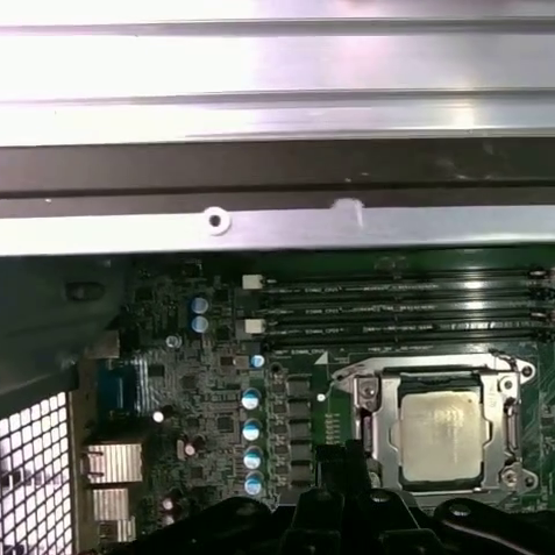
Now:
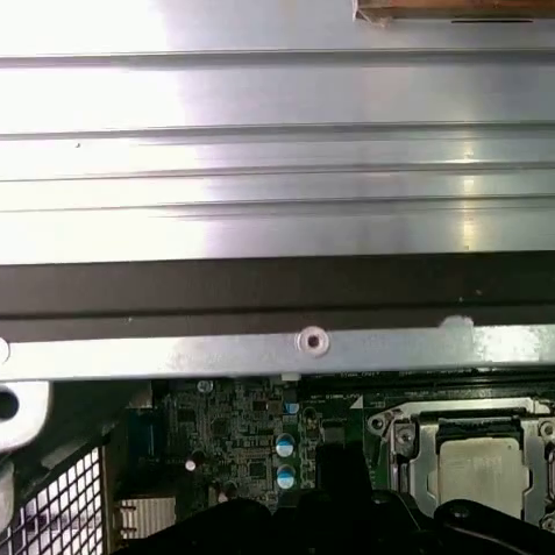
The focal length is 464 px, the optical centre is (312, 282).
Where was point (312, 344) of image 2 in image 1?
[214, 224]
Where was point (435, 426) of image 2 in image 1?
[397, 380]
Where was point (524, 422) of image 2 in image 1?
[484, 377]
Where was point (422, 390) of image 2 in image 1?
[385, 346]
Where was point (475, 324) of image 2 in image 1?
[365, 206]
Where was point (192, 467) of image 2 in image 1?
[160, 418]
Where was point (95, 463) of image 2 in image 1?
[62, 407]
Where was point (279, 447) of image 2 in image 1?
[245, 400]
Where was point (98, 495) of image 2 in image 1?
[64, 438]
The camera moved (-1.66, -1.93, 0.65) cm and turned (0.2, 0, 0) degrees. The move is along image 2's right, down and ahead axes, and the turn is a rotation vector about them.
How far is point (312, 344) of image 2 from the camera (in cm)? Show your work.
Same point in image 1: (214, 224)
Lens distortion: small
Without the rotation = (214, 224) rotated by (-0.2, 0, 0) degrees = (214, 226)
Disparity in y = 226 − 344 = -118 px
Pixels from centre = 226 − 282 = -56 px
Depth = (focal length × move down − pixels from centre × move ahead) ÷ disparity = (464 × (-1.93) − (-56) × 0.65) ÷ (-118) = (-895.52 − (-36.4)) ÷ (-118) = -859.12 ÷ (-118) = 7.3 cm
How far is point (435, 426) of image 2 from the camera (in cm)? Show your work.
Same point in image 1: (397, 380)
Lens distortion: small
Without the rotation = (397, 380) rotated by (-0.2, 0, 0) degrees = (397, 382)
Disparity in y = 382 − 426 = -44 px
Pixels from centre = 382 − 282 = 100 px
Depth = (focal length × move down − pixels from centre × move ahead) ÷ disparity = (464 × (-1.93) − 100 × 0.65) ÷ (-44) = (-895.52 − 65) ÷ (-44) = -960.52 ÷ (-44) = 21.8 cm
